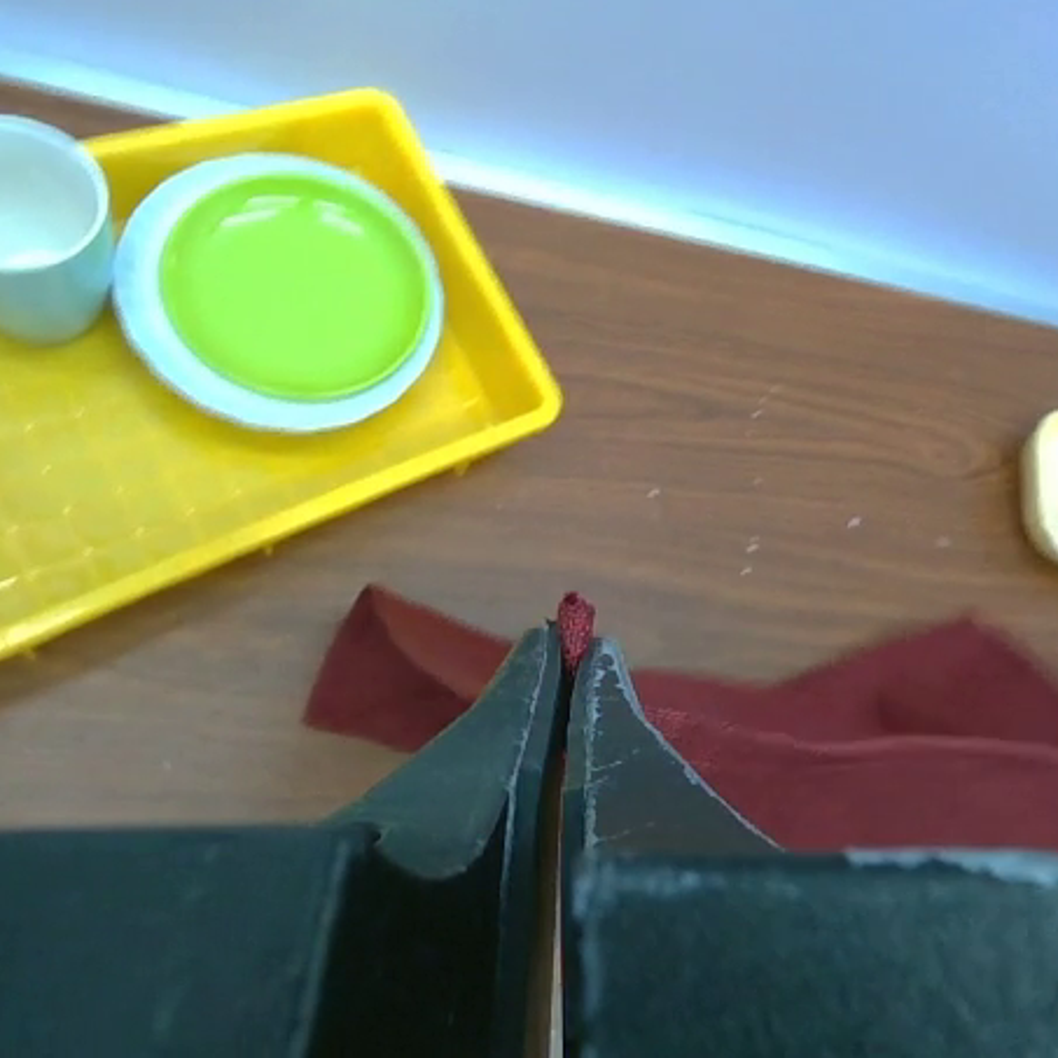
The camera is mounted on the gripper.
For a two-finger grasp, how wide is the green plate @ (297, 293) (millimeters)? 153
How far into the scene is the dark red cloth napkin @ (921, 741), counting from the camera (millimeters)? 631
